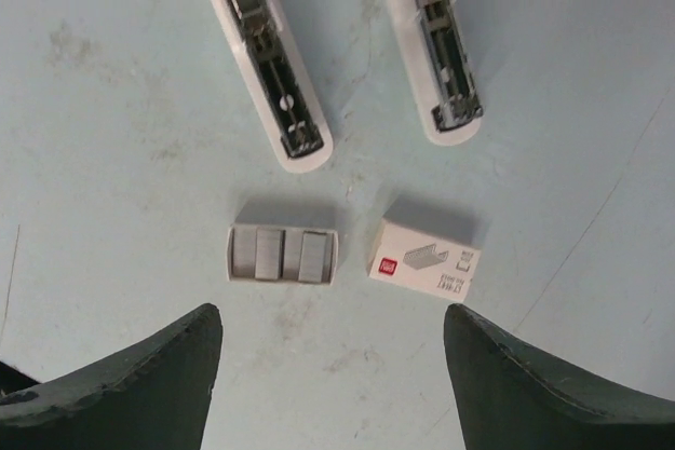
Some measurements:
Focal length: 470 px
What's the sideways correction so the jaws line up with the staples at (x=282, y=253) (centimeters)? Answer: left 2.6
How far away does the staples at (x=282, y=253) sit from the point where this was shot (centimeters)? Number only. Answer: 24.7
